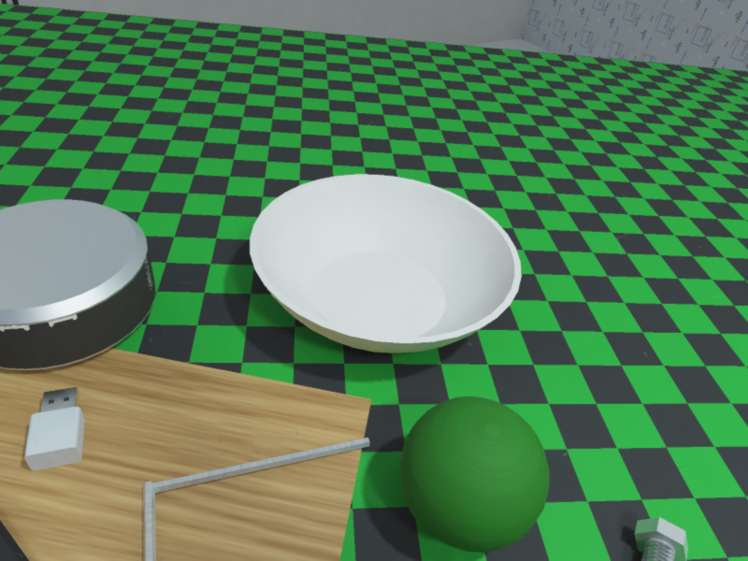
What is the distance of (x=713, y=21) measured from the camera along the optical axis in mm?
2813

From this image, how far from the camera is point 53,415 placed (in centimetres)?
20.4

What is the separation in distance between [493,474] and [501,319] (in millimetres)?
132

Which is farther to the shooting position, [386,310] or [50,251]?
[386,310]

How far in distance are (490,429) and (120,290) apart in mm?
160

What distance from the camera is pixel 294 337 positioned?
26.2cm

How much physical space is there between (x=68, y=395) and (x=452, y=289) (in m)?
0.18

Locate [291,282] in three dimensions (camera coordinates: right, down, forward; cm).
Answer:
(-4.1, 0.1, 27.2)

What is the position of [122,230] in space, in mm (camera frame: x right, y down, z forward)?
(-117, -23, 252)

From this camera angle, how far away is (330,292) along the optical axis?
28.3cm

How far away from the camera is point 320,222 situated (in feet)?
1.00

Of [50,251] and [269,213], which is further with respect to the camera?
[269,213]

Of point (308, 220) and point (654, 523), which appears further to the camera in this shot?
point (308, 220)

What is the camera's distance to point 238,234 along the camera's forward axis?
31.8 centimetres

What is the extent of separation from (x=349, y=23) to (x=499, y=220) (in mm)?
2918

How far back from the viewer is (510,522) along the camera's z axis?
16.6cm

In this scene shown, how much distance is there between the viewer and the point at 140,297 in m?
0.25
